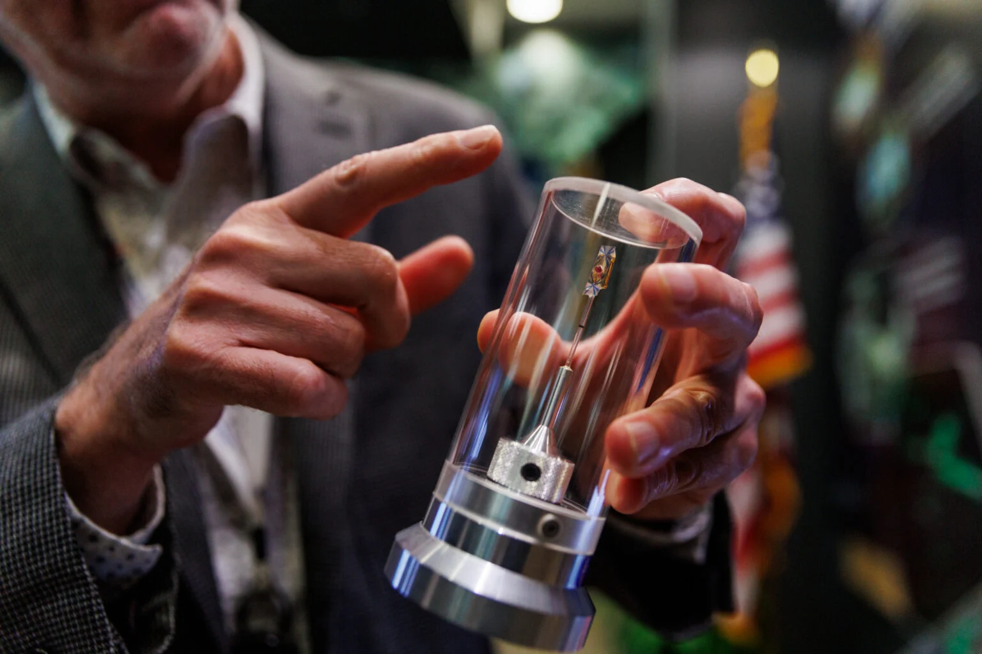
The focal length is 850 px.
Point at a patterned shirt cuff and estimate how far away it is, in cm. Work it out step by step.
Position in the image: (121, 549)
Endpoints: (91, 573), (165, 495)
Apparent span = √((165 − 91)² + (573 − 495)²) = 108 px
True span ≈ 4.9 cm
Distance = focal length × true span / apparent span = 850 × 4.9 / 108 = 38.6 cm
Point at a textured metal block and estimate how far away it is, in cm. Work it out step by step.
Position in the image: (530, 471)
Endpoints: (492, 458), (569, 485)
Apparent span = √((569 − 492)² + (485 − 458)²) = 82 px
True span ≈ 2.9 cm
Distance = focal length × true span / apparent span = 850 × 2.9 / 82 = 30.1 cm
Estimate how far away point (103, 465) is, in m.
0.370
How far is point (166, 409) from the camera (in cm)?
34.3
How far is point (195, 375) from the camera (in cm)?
32.8
